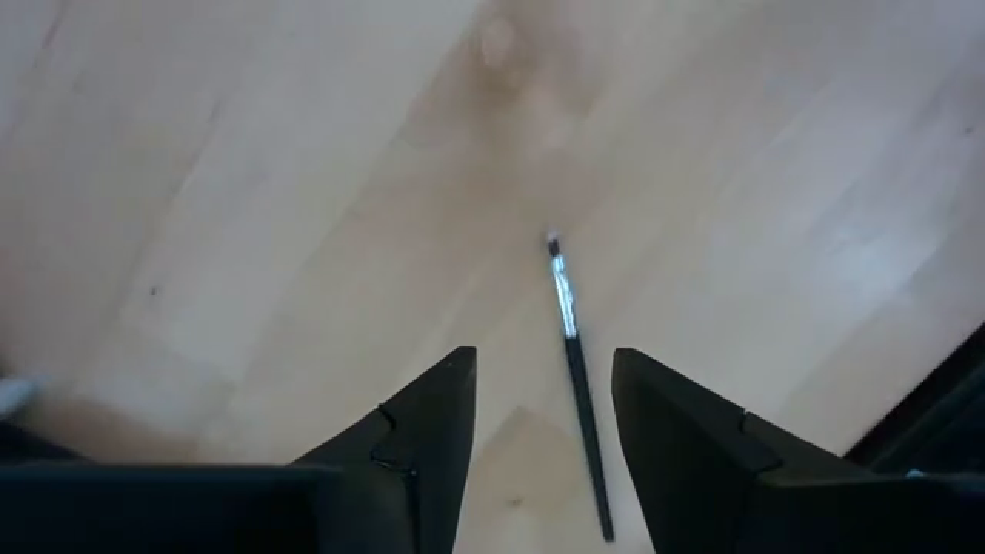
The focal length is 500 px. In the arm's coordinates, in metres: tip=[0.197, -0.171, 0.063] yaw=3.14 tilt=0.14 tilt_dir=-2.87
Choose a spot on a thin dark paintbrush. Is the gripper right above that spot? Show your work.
Thin dark paintbrush: pixel (577, 370)
Spot straight below the gripper: (499, 274)
Error right in the image ≈ 0.030 m
Error up in the image ≈ -0.039 m
Image right, in the arm's axes = (cos(yaw), sin(yaw)) = (cos(3.14), sin(3.14)) = (-1.000, 0.002)
Image up, in the arm's axes = (-sin(yaw), cos(yaw)) = (-0.002, -1.000)
Move = error right * image right + error up * image up = 0.030 * (-1.000, 0.002) + (-0.039) * (-0.002, -1.000) = (-0.030, 0.039) m
Target = tip + move = (0.197, -0.171) + (-0.030, 0.039) = (0.167, -0.132) m
Length of the move = sqrt((-0.030)^2 + 0.039^2) = 0.049 m
Lined up (within 0.02 m)? 0.049 >= 0.02, so no
